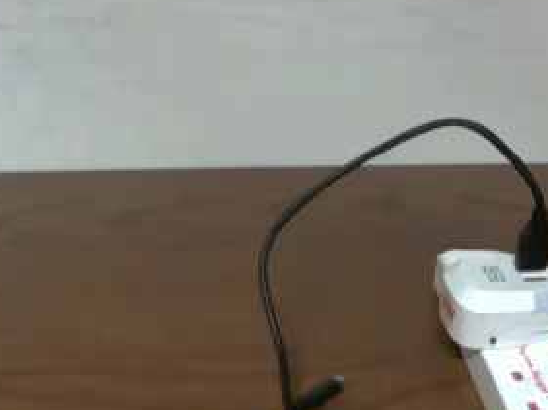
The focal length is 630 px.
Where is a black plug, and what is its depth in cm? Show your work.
Location: (535, 238)
Opposite edges: (533, 210), (533, 271)
Apparent size = 271 - 210 = 61 px
Real size: about 3.3 cm
Distance from the camera = focal length * real size / apparent size = 630 * 3.3 / 61 = 34.1 cm
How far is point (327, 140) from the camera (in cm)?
59.9
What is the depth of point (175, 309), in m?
0.416
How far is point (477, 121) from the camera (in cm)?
58.7
